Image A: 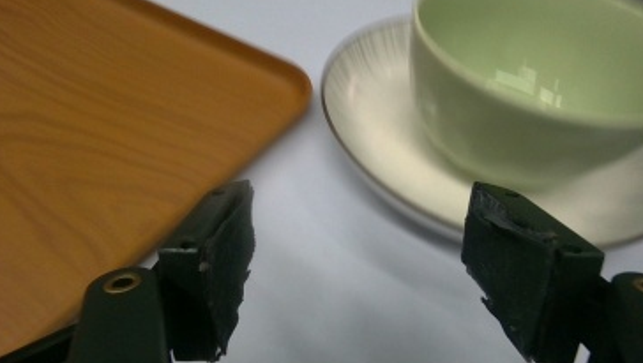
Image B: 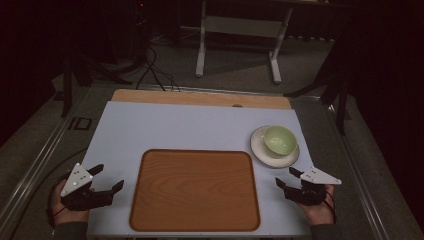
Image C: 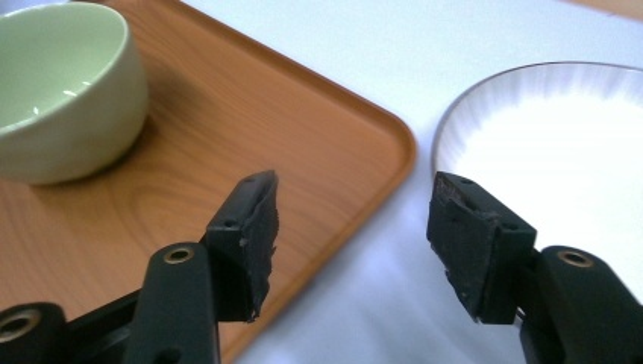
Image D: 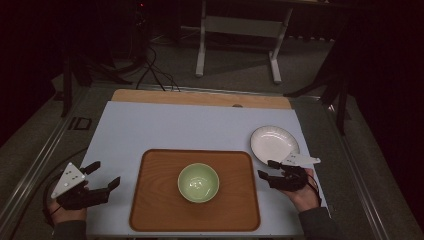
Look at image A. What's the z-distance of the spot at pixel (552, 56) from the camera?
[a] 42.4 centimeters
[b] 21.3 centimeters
[b] 21.3 centimeters
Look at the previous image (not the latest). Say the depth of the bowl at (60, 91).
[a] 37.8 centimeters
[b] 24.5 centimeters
[b] 24.5 centimeters
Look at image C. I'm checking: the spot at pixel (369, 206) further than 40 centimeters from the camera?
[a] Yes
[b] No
[b] No
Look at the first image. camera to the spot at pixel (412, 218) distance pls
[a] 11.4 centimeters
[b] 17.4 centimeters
[b] 17.4 centimeters
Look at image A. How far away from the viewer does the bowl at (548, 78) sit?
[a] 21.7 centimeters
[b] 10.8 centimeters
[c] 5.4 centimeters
[a] 21.7 centimeters
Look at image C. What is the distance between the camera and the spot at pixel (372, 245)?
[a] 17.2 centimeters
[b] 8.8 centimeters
[a] 17.2 centimeters
